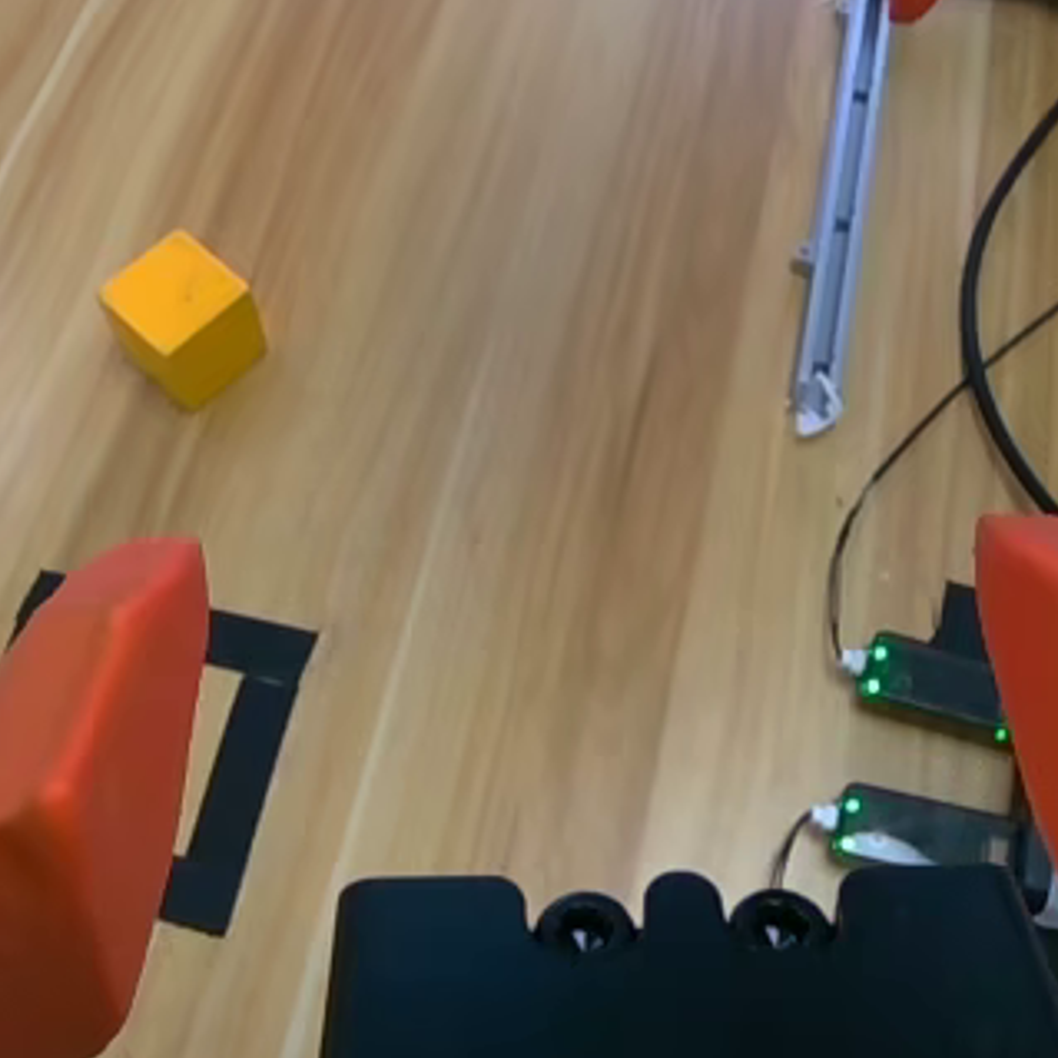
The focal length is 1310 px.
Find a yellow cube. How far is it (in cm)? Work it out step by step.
Location: (180, 310)
Edges: (140, 260), (235, 376)
Size in pixels = √((235 - 140)² + (376 - 260)²) = 150 px
Real size ≈ 5.2 cm
Distance = focal length × real size / size in pixels = 1310 × 5.2 / 150 = 45.4 cm
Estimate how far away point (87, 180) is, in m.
0.533
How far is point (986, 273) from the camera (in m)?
0.501
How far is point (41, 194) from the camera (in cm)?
53.1
